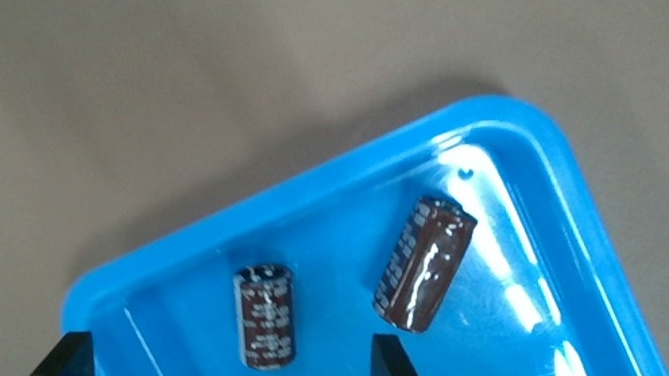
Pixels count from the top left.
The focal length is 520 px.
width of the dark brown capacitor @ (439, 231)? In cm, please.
2.9
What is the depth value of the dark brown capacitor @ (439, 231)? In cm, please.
23.8
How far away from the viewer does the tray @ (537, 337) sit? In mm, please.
266
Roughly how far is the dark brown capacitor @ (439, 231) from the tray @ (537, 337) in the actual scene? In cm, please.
8.9
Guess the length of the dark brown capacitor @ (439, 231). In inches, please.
2.5
